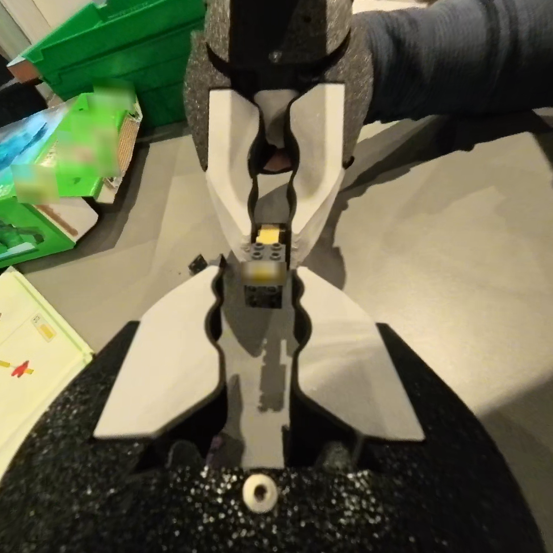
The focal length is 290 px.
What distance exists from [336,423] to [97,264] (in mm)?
313

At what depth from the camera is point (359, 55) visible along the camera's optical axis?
0.152 metres

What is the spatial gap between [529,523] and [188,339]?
0.080m

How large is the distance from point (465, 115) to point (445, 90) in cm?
6.8

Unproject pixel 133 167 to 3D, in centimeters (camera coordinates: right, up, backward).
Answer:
(-20.1, 15.0, -40.1)

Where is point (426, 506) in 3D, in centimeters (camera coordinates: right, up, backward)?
(2.5, -3.9, -4.9)

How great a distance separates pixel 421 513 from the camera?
0.047m

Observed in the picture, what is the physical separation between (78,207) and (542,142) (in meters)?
0.433

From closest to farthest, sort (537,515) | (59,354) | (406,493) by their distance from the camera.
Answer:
(406,493) → (537,515) → (59,354)

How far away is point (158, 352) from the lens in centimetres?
7.9

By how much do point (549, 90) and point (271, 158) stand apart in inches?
9.26

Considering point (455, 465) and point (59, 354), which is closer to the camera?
point (455, 465)

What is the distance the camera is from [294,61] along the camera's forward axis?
14.9 centimetres

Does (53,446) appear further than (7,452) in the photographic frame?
No

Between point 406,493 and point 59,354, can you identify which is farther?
point 59,354

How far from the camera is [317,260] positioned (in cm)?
23.6

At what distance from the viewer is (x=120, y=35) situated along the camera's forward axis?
35.2cm

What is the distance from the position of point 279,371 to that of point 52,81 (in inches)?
19.90

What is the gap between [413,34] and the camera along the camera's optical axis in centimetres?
22.4

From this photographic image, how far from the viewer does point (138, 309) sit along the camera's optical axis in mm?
248

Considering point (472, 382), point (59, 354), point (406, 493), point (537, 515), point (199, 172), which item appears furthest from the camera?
point (199, 172)

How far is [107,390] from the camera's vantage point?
0.067m

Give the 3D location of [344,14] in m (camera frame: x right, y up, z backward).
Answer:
(0.031, 0.125, -0.149)
